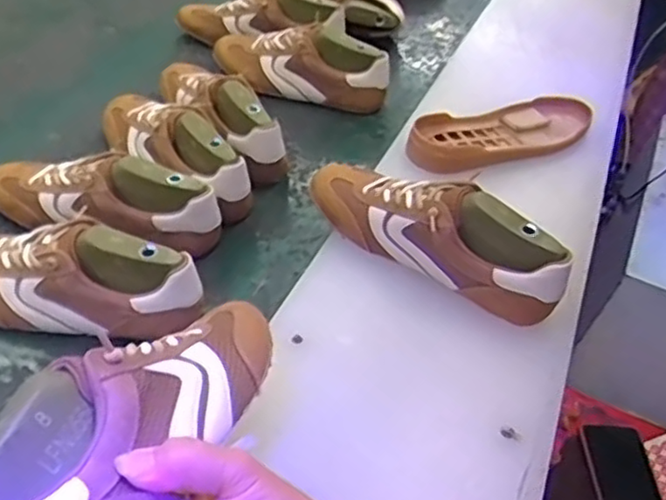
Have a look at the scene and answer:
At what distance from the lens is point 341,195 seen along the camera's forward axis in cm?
63.0

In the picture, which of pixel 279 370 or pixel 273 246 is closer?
pixel 279 370

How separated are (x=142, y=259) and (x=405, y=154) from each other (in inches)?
13.38

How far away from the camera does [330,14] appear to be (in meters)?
1.04

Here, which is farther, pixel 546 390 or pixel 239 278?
pixel 239 278

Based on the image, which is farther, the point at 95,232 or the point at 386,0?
the point at 386,0

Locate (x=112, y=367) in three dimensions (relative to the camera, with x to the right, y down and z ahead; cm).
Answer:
(-11.6, 6.2, 34.2)

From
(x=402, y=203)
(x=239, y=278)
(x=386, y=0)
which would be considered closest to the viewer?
(x=402, y=203)

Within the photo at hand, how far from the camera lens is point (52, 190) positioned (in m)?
0.68

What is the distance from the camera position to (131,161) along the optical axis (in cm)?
64.5

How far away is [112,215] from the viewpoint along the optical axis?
2.174ft

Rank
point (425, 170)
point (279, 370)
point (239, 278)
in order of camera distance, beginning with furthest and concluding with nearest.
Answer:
point (425, 170) → point (239, 278) → point (279, 370)

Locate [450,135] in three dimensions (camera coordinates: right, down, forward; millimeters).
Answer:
(142, -138, 786)

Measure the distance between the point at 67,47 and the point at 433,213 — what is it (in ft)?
2.49

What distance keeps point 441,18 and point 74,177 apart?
2.691ft

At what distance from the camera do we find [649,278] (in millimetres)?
797

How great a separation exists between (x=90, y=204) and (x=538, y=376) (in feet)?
1.50

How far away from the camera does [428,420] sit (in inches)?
19.95

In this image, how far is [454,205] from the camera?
56.0 cm

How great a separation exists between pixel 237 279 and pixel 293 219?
0.388ft

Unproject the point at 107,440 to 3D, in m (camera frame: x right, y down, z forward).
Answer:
(-0.108, 0.091, 0.312)

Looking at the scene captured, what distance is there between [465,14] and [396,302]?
87.6 cm

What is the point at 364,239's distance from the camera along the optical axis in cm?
62.6
